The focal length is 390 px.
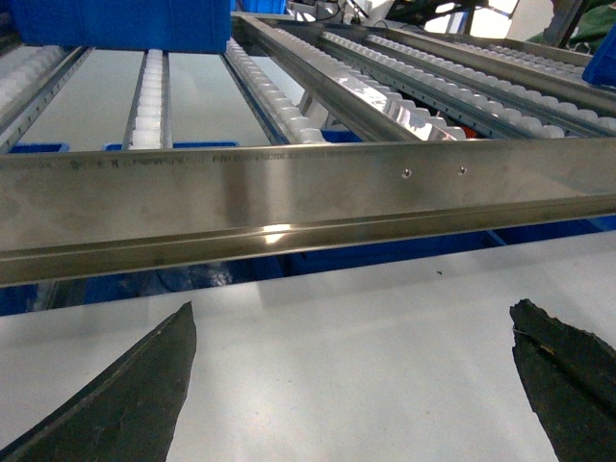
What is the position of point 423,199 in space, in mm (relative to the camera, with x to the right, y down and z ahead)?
(95, -37, 344)

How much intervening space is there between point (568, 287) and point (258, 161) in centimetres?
41.7

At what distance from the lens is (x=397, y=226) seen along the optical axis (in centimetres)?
35.5

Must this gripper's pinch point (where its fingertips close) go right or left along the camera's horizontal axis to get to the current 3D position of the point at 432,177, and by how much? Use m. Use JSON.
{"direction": "right", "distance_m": 0.091}

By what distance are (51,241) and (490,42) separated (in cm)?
135.2

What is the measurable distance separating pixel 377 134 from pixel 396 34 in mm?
858

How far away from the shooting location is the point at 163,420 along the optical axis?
0.084 m

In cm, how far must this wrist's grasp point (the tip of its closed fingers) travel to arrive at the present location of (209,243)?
21.8

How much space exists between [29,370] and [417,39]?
1.079 metres

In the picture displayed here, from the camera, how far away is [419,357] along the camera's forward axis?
0.368 metres

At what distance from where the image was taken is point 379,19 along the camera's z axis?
1397 millimetres

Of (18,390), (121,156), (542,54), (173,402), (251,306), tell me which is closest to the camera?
(173,402)

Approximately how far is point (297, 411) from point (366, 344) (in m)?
0.093

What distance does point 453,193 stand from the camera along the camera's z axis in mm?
352

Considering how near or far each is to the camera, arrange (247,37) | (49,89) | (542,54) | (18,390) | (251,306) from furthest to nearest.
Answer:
(542,54) → (247,37) → (49,89) → (251,306) → (18,390)

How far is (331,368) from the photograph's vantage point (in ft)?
1.137

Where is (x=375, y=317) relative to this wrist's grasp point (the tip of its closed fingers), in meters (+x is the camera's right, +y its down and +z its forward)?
(0.052, 0.054, 0.295)

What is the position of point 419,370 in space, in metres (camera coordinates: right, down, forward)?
(0.095, 0.119, 0.359)

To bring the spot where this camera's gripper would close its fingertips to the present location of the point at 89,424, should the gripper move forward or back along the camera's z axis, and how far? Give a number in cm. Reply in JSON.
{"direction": "back", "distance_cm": 3.4}

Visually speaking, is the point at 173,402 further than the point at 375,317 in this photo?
No

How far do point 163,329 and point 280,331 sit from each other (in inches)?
11.13

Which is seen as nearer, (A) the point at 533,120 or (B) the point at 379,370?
(B) the point at 379,370

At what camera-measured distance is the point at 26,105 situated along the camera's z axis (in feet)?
1.396

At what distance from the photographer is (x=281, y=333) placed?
364 mm

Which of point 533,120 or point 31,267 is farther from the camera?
point 533,120

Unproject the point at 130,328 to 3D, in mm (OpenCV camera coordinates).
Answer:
(-163, 78, 345)

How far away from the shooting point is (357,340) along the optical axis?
1.218 feet
